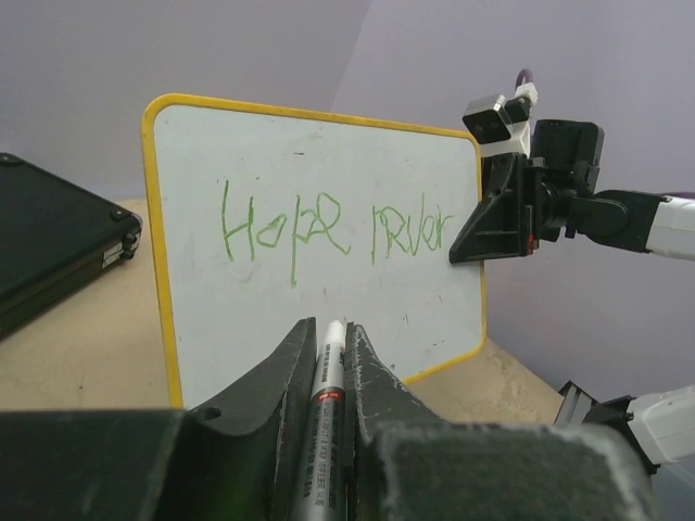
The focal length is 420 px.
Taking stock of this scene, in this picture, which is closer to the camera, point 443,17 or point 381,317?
point 381,317

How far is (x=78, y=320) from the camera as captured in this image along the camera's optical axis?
451 millimetres

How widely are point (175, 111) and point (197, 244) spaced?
0.074 m

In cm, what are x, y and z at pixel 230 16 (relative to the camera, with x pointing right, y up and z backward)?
(-19.6, 39.3, -66.8)

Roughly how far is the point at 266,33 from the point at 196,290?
65.1 centimetres

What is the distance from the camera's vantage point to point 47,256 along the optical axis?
1.405ft

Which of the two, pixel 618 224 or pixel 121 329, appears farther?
pixel 121 329

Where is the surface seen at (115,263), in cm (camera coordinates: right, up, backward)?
(-30.9, 0.1, -54.6)

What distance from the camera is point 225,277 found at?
25.1cm

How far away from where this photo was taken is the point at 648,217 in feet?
1.329

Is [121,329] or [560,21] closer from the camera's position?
[121,329]

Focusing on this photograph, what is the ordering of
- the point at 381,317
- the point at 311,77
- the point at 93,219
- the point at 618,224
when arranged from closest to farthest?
the point at 381,317 < the point at 618,224 < the point at 93,219 < the point at 311,77

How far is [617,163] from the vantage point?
674mm

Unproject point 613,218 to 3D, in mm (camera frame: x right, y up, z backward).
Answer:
(255, 44, -414)

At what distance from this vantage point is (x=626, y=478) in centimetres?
3.5

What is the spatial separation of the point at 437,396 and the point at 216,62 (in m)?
0.631

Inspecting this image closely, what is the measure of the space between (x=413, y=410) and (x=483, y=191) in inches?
14.81

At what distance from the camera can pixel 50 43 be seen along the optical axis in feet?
1.689

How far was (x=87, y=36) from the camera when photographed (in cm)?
53.9

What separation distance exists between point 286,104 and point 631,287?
72.1 cm

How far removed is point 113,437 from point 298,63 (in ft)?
2.930

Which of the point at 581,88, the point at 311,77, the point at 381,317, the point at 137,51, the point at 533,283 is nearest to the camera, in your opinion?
the point at 381,317

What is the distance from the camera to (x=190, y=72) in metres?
0.672
